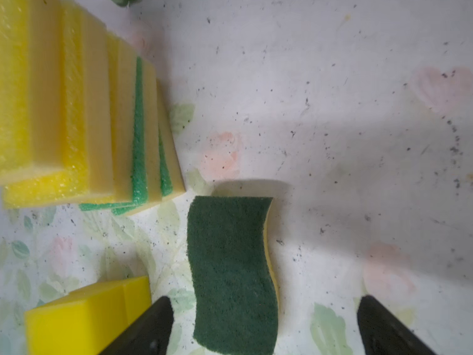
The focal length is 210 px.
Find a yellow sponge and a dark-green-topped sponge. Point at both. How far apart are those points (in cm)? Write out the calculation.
Yellow sponge: at (71, 327), depth ≈ 15.5 cm
Dark-green-topped sponge: at (226, 236), depth ≈ 15.8 cm
Gap across the image ≈ 13.1 cm
Depth gap = 15.8 - 15.5 = 0.3 cm
Straight-line distance = √(gap across the image² + depth gap²) = √(13.1² + 0.3²) = 13.1 cm
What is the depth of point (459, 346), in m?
0.139
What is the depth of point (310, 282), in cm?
16.6
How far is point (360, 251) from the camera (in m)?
0.157
